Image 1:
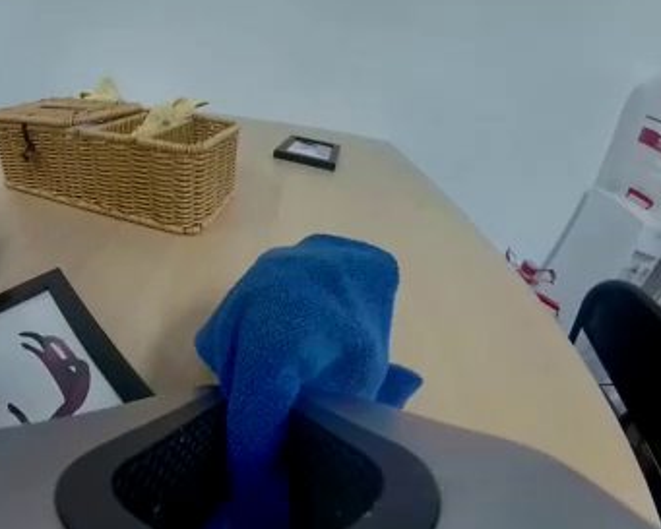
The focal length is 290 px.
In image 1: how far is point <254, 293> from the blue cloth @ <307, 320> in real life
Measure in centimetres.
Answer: 2.0cm
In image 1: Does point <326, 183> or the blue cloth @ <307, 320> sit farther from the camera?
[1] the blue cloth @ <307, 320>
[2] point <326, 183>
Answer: 2
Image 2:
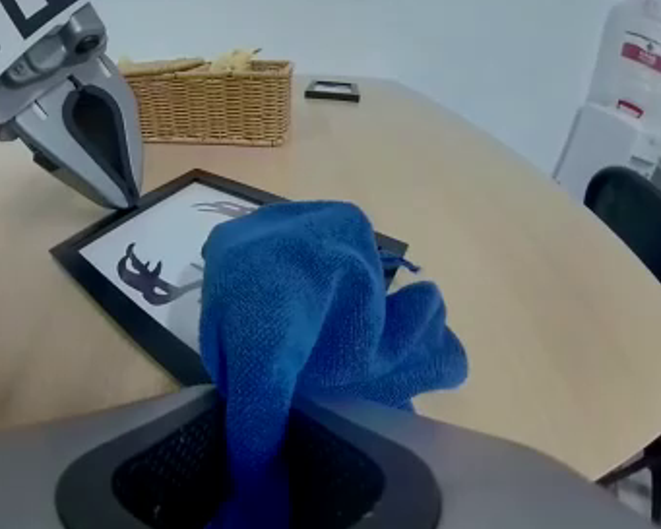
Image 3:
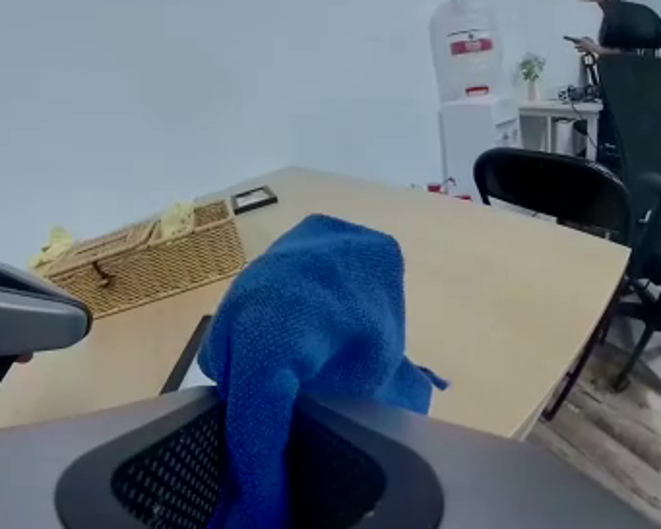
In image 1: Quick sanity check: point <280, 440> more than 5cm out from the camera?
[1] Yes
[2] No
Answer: 1
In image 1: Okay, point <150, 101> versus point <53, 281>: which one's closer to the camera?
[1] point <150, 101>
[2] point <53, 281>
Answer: 2
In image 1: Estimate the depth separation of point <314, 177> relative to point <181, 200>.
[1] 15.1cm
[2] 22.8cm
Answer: 2
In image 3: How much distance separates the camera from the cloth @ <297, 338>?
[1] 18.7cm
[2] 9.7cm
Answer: 2
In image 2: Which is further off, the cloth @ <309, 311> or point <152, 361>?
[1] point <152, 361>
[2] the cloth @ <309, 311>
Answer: 1
